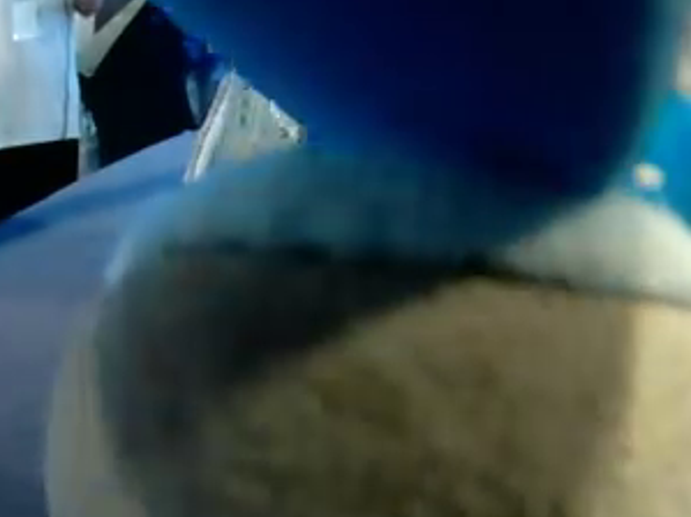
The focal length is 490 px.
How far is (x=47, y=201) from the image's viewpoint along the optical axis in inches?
19.29

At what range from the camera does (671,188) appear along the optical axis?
33.9 cm

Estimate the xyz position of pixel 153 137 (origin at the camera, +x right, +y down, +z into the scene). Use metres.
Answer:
(-0.816, -0.535, 1.931)

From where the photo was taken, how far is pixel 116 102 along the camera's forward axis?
1.756 meters

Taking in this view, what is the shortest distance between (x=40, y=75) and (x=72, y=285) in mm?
1049

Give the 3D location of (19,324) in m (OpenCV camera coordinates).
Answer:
(-0.193, 0.032, 0.240)

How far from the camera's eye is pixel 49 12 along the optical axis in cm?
96.7

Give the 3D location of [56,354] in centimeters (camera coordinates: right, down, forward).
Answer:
(-14.8, 4.3, 21.4)

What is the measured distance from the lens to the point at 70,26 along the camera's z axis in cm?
103.0

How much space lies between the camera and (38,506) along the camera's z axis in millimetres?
127

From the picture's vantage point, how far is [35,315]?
0.251m

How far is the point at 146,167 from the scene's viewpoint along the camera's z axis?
0.620 m

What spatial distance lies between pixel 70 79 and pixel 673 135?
4.228ft

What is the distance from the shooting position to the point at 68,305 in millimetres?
261
